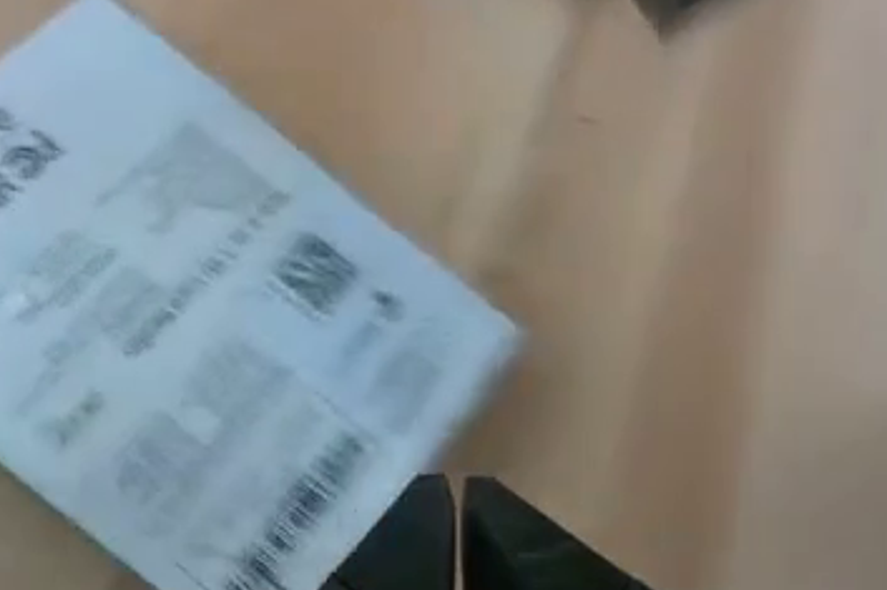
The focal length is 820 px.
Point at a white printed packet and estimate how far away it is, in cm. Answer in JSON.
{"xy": [101, 264], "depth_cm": 14.6}
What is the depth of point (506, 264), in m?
0.198
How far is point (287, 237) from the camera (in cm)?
15.6
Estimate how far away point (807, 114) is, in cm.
24.3
